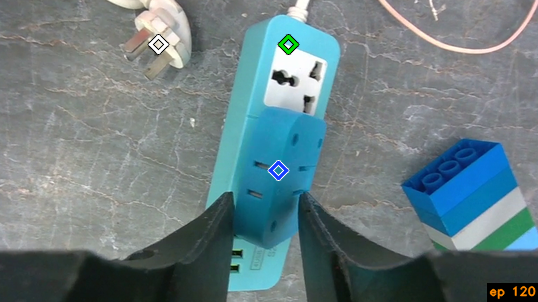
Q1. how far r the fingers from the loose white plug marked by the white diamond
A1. 10.3 cm

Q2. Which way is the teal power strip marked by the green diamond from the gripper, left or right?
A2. Right

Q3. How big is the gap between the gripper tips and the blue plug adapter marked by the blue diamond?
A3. 2.4 cm

